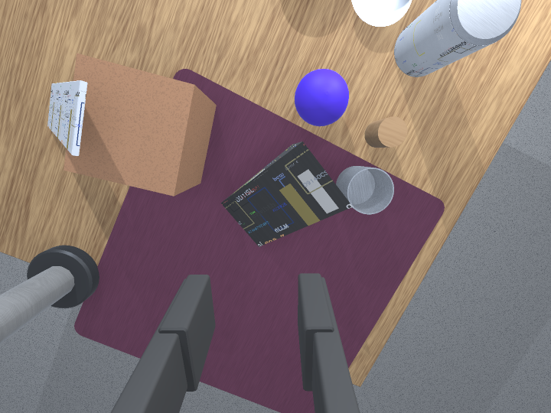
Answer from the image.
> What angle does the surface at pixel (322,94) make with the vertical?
81°
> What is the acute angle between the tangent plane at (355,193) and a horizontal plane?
0°
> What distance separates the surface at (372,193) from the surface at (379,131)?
9.4 centimetres
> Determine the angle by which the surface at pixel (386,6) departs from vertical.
90°
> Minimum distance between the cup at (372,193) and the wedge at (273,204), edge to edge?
1.0 centimetres
